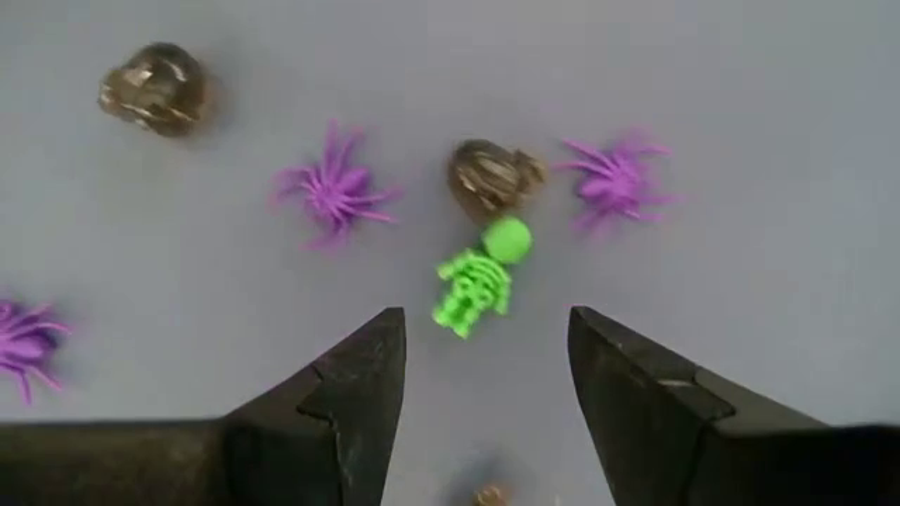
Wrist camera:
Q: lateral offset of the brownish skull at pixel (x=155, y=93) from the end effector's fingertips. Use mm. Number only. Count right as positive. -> -80
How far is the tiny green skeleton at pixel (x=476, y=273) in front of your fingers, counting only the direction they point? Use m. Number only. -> 0.017
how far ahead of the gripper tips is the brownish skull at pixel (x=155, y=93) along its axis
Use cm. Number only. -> 1.9
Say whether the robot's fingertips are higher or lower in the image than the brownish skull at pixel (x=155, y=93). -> lower
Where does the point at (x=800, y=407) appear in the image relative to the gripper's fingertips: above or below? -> below
